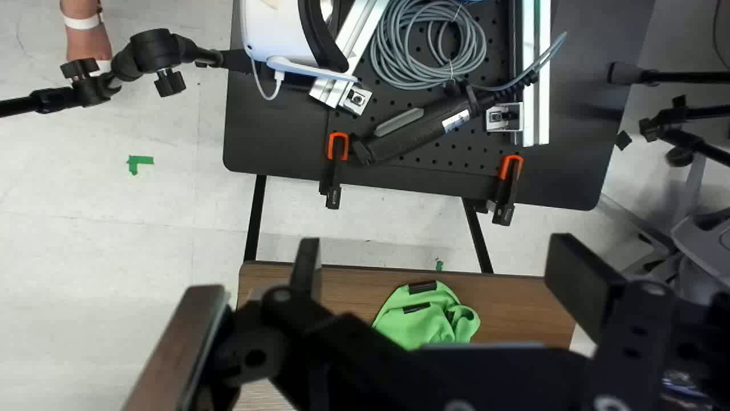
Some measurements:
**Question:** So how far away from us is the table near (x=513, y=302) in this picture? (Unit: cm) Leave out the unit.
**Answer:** 75.8

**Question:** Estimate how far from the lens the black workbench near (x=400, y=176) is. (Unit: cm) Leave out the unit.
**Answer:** 66.0

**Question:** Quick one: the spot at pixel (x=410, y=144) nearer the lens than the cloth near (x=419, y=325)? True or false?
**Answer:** True.

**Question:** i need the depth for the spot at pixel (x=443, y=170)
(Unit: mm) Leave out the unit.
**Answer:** 662

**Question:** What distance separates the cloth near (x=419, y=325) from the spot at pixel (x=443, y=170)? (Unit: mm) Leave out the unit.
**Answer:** 279

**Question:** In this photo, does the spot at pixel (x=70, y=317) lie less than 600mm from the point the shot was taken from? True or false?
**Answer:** False.

